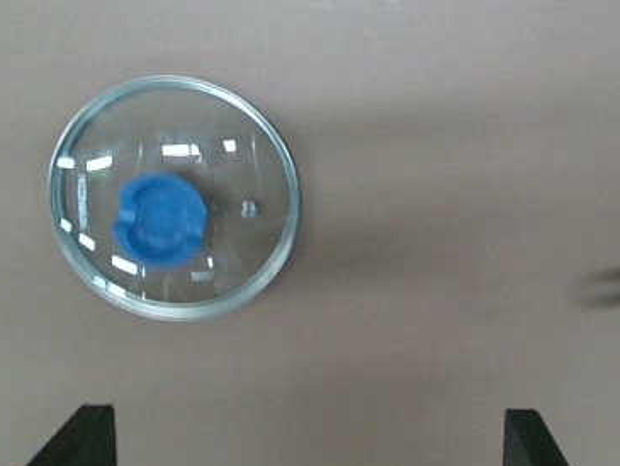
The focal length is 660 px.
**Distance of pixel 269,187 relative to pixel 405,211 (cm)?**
9.7 cm

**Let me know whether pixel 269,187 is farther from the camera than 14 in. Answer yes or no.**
yes

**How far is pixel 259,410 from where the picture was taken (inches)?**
20.5 in

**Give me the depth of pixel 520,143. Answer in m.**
0.449 m

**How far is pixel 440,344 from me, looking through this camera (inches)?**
19.7 in

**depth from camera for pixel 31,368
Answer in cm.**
51.3 cm

